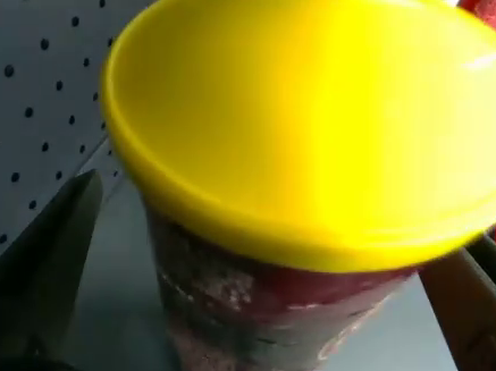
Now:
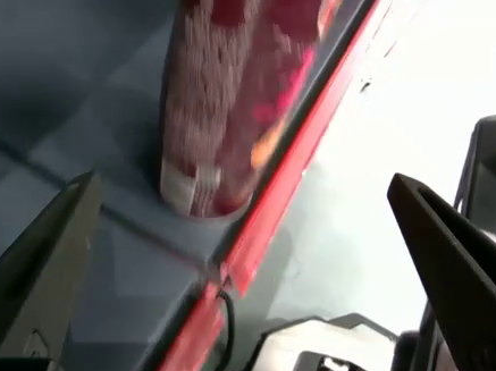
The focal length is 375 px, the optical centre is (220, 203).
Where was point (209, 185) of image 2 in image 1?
out of view
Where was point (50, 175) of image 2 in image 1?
out of view
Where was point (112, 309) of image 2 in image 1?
out of view
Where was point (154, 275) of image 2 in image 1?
out of view
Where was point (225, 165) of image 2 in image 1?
out of view
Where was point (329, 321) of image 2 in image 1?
out of view
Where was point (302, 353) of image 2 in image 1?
out of view
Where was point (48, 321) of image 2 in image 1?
on the gripper
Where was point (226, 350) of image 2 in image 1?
out of view
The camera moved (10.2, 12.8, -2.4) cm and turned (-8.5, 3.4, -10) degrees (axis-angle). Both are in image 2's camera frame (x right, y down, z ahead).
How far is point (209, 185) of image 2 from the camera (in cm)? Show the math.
Same point in image 1: out of view, so can't triangulate
Depth by eye ≈ 20.6 cm
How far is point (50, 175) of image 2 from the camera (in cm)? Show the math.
Same point in image 1: out of view, so can't triangulate
Depth by eye ≈ 24.0 cm
